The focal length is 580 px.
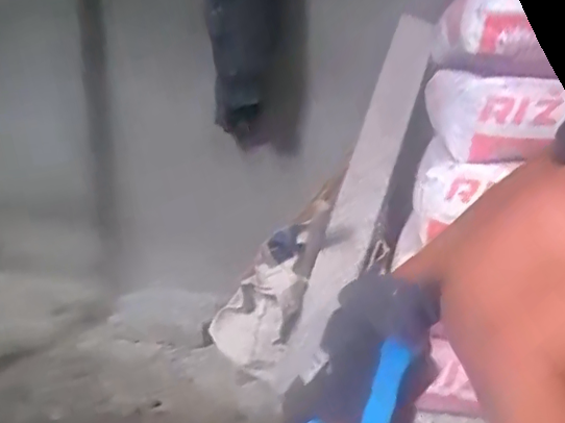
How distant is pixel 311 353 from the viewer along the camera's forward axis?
967 mm

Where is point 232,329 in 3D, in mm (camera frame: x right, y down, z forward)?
(-87, 208, 1025)

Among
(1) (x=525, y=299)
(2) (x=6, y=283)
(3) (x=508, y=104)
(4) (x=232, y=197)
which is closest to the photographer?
(1) (x=525, y=299)

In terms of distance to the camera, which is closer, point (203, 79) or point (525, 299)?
point (525, 299)

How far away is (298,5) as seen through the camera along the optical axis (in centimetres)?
115.8

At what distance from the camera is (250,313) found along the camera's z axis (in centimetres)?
103.2

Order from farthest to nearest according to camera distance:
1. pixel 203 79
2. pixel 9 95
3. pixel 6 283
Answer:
pixel 6 283 → pixel 203 79 → pixel 9 95

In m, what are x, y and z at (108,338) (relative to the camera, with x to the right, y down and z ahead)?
(-0.329, 0.240, 1.106)

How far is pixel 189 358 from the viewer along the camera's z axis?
1.063m

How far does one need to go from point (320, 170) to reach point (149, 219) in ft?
1.503

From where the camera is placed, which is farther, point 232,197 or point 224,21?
point 232,197

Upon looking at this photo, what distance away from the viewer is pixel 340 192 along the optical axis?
0.975 m

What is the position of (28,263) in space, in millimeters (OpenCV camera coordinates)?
(-483, 98, 1109)

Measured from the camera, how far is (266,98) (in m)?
1.170

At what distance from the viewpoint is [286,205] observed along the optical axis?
1.395m

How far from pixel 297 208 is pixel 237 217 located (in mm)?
179

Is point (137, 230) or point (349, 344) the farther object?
point (137, 230)

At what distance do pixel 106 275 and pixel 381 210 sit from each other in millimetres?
603

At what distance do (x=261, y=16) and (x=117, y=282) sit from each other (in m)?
0.626

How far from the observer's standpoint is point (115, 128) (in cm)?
91.5

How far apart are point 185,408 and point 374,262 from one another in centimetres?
39.1

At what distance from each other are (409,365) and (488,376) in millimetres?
54

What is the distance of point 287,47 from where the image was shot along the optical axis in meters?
1.159
